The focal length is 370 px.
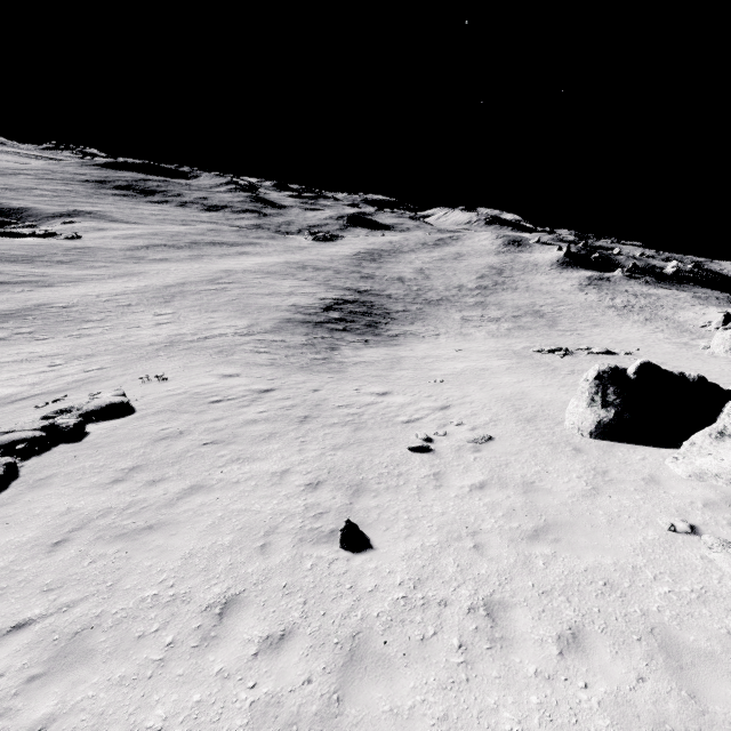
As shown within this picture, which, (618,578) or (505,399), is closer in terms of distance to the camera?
(618,578)

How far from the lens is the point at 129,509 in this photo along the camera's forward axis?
8.39m

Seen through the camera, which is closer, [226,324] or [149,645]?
[149,645]

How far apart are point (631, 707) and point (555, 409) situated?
1165 centimetres

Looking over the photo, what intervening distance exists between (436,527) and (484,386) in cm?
1244

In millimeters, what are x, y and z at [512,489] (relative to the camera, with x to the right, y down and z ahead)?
(3639, 3073, 9062)

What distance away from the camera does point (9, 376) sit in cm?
2114

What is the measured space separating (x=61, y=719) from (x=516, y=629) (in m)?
6.00

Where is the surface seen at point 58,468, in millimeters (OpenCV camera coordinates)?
(-8515, 2870, 10148)

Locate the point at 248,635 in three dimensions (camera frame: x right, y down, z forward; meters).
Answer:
(-1.74, 4.01, 5.43)

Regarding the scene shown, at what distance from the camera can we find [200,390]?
16.4m

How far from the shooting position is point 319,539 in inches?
292

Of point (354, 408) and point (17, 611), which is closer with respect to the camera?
point (17, 611)

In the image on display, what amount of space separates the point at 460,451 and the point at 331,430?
178 inches

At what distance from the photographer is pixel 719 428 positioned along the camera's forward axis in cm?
973

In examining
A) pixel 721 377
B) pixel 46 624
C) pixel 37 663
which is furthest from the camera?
pixel 721 377

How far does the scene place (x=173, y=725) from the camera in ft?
14.3

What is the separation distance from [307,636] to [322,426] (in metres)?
8.17

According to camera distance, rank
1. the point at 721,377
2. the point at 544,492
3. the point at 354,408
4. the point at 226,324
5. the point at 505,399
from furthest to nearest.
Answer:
the point at 226,324
the point at 721,377
the point at 505,399
the point at 354,408
the point at 544,492

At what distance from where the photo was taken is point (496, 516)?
26.3ft

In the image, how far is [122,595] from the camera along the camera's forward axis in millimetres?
6156

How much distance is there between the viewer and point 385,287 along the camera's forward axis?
62062 millimetres

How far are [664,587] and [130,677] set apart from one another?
8.02 m
